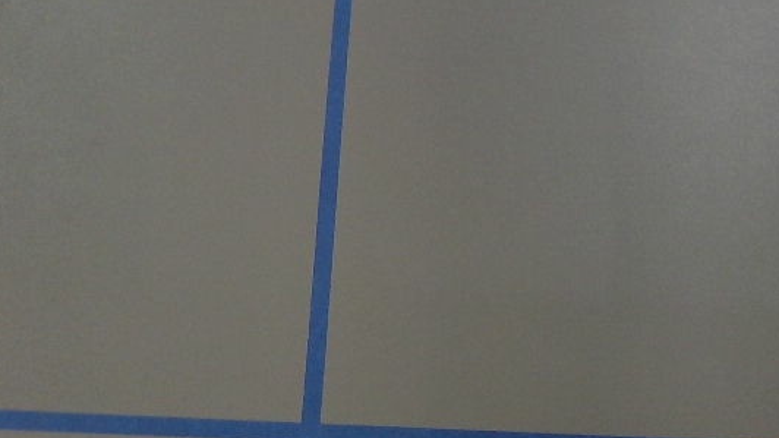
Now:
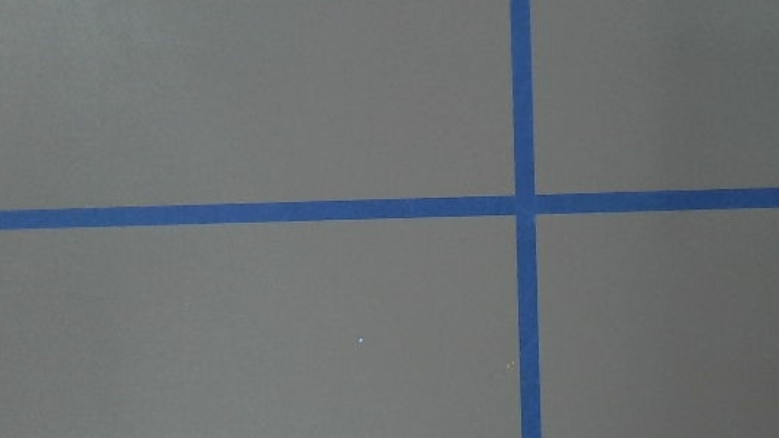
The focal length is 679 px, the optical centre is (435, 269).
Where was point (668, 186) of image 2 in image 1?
[444, 424]
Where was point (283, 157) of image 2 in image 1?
[74, 367]
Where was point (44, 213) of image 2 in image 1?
out of view
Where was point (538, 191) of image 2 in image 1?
[323, 420]
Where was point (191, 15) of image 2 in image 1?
[4, 221]
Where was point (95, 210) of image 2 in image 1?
out of view
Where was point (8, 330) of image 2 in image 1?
out of view
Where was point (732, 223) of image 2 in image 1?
out of view
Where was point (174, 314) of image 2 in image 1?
out of view
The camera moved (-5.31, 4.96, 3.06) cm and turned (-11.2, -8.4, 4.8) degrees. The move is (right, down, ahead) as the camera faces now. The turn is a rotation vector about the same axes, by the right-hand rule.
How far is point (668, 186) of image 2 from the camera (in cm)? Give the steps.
In image 1: (444, 424)
Lens distortion: small
With the camera's turn undone = (444, 424) rotated by (11.2, 8.4, -4.8) degrees = (551, 284)
Shift in x = 551 - 668 = -117 px
Pixels from centre = 551 - 435 = 116 px
Depth = (focal length · move right - pixels from centre · move ahead) / shift = (679 · (-5.31) - 116 · 3.06) / (-117) = (-3605.49 - 354.96) / (-117) = -3960.45 / (-117) = 33.9 cm
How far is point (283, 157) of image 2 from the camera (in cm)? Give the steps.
In image 1: (74, 367)
Lens distortion: small
With the camera's turn undone = (74, 367) rotated by (11.2, 8.4, -4.8) degrees = (200, 255)
Shift in y = 255 - 157 = 98 px
Pixels from centre = 255 - 269 = -14 px
Depth = (focal length · move down - pixels from centre · move ahead) / shift = (679 · 4.96 - (-14) · 3.06) / 98 = (3367.84 - (-42.84)) / 98 = 3410.68 / 98 = 34.8 cm
